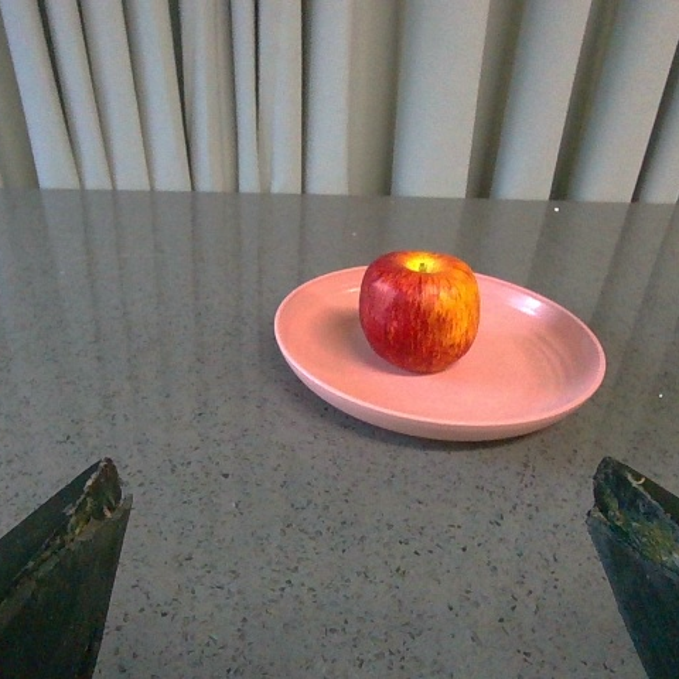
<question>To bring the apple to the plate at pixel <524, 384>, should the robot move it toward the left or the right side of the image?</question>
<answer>right</answer>
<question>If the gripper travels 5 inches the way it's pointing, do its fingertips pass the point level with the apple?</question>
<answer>nope</answer>
